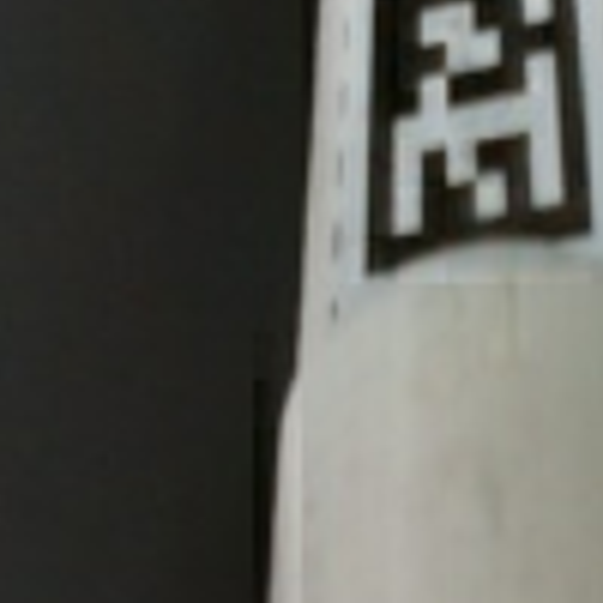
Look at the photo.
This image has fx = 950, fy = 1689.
1. Please determine how far apart the surface at (93,292) and the surface at (63,394) are.
1.2 centimetres.
2. Give me the depth of the surface at (256,479).
A: 17.6 centimetres
B: 4.3 centimetres
C: 8.7 centimetres
D: 2.1 centimetres
A
3. If you measured straight from the surface at (286,105) to the surface at (63,274) with a ruler, what would you get?
A: 20.3 centimetres
B: 7.4 centimetres
C: 12.3 centimetres
D: 4.5 centimetres
D
4. From where this photo was taken, how far away is the surface at (63,274)?
A: 4.4 centimetres
B: 9.0 centimetres
C: 18.4 centimetres
D: 37.8 centimetres
C
5. How far back from the lens is the surface at (93,292)?
A: 27.3 centimetres
B: 18.3 centimetres
C: 61.0 centimetres
D: 40.8 centimetres
B
6. Please report the distance between the lens and the surface at (147,57).
A: 7.2 centimetres
B: 4.6 centimetres
C: 11.5 centimetres
D: 18.1 centimetres
D
7. Estimate the camera's range to the surface at (69,551).
A: 18.3 centimetres
B: 4.9 centimetres
C: 7.6 centimetres
D: 11.8 centimetres
A
8. Estimate depth: the surface at (286,105).
A: 64.1 centimetres
B: 17.5 centimetres
C: 33.5 centimetres
B
